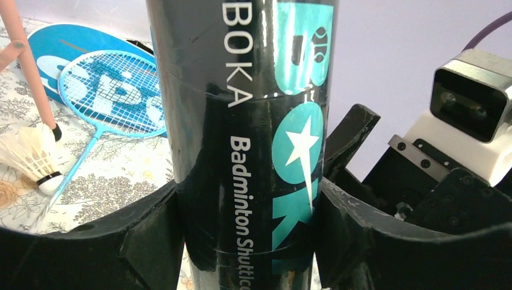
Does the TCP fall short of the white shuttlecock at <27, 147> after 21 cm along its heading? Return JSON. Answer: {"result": false}
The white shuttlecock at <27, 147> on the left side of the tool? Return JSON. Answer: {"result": true}
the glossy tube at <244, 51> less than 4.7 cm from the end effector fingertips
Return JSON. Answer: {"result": false}
